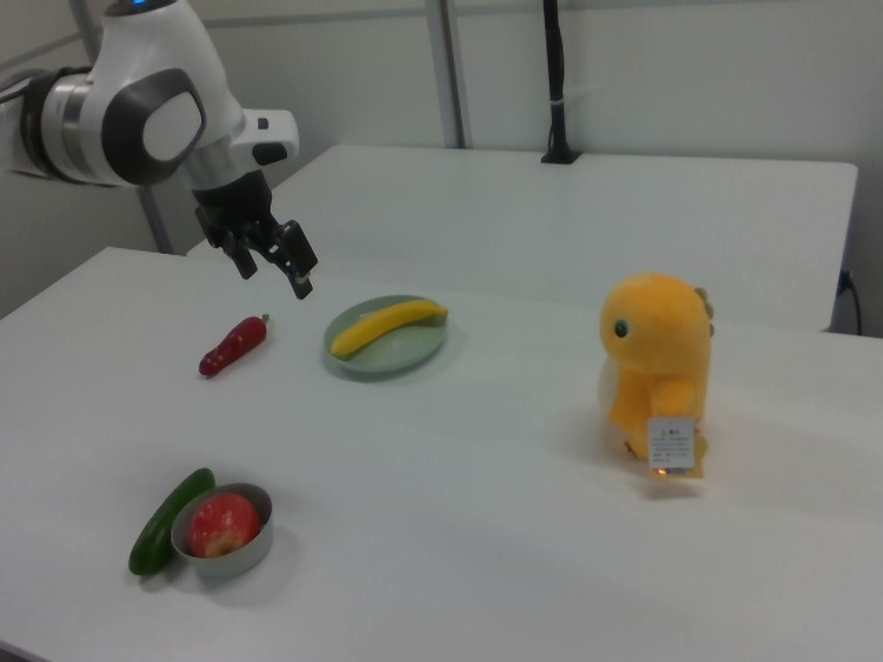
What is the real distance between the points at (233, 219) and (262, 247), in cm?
5.0
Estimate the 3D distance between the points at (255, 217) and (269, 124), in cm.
9.8
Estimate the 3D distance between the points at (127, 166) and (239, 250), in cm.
27.6
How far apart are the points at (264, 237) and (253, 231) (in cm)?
1.5
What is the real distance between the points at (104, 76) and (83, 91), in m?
0.022
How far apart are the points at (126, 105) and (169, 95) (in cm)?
3.9
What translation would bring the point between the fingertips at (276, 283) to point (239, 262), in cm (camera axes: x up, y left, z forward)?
2.4, 4.4, 0.1
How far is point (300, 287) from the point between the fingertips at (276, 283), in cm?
5.5
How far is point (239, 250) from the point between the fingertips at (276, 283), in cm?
5.8
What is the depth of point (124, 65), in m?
0.711
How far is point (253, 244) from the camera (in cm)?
90.7
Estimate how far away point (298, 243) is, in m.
0.894
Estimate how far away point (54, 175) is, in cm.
76.1
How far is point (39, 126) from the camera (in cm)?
72.2
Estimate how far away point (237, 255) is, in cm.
98.1
